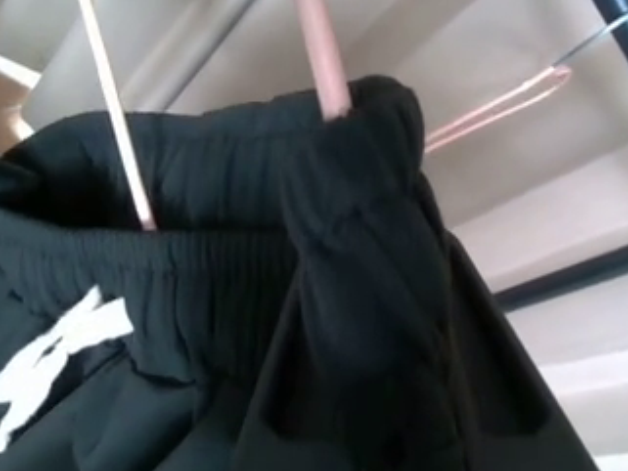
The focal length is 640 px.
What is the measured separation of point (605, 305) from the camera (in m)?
0.721

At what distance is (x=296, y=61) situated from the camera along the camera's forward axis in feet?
2.774

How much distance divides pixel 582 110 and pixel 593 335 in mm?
282

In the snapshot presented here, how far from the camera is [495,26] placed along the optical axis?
2.138ft

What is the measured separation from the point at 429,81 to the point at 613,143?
21.7 cm

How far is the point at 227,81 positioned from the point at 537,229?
50.0cm

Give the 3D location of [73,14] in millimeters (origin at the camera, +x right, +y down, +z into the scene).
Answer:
(-421, -386, 1133)

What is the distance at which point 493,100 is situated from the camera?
69.2 cm

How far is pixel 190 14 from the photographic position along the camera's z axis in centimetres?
93.7

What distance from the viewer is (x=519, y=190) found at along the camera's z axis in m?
0.714

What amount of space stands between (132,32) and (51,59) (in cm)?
28.6

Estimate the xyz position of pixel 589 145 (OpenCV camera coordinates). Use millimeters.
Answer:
(280, -91, 637)

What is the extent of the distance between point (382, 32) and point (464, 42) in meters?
0.107

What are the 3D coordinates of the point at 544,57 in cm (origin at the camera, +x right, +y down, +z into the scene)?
(23.2, -17.8, 63.6)

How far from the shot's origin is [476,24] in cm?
66.6

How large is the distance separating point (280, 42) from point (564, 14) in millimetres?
379

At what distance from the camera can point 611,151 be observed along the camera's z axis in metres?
0.623

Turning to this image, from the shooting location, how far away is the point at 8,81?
1314mm
